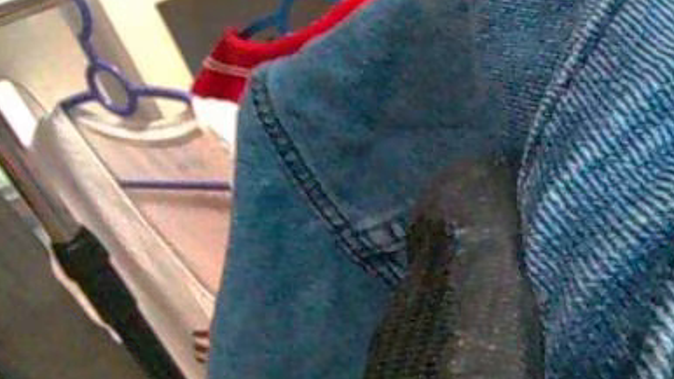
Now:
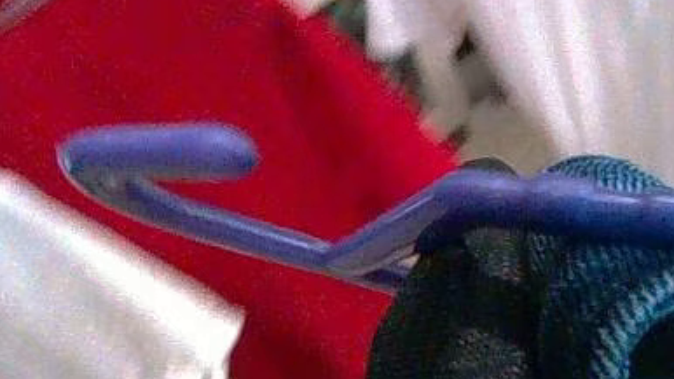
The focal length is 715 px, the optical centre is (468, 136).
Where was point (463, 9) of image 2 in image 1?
out of view
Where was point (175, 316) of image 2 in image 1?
hidden
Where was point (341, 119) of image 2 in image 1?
hidden
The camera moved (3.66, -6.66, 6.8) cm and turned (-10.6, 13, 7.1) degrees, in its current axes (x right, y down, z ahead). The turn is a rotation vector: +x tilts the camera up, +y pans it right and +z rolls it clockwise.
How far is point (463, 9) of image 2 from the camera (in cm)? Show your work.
Same point in image 1: out of view, so can't triangulate
Depth ≈ 70.6 cm
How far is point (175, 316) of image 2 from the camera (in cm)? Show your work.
Same point in image 1: hidden, so can't triangulate
Depth ≈ 39.4 cm
